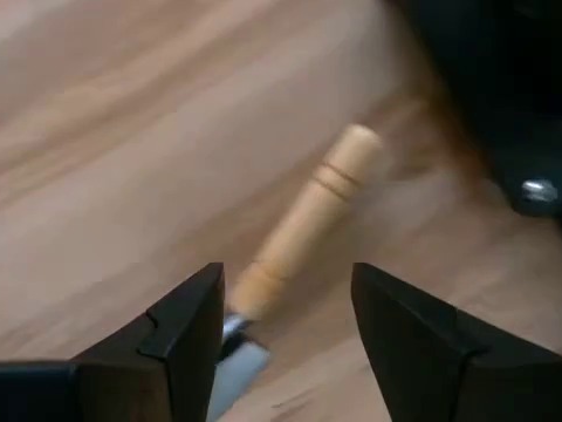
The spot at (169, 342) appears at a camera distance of 6.1cm.
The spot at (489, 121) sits 15.7cm from the camera.
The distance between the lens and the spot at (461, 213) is 18.4cm.
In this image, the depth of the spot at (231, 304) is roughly 17.4cm.
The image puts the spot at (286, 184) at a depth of 17.8cm.
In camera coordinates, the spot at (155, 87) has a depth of 17.1cm.
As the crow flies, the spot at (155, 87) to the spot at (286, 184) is 7.5cm.
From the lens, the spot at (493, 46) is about 15.3cm away.
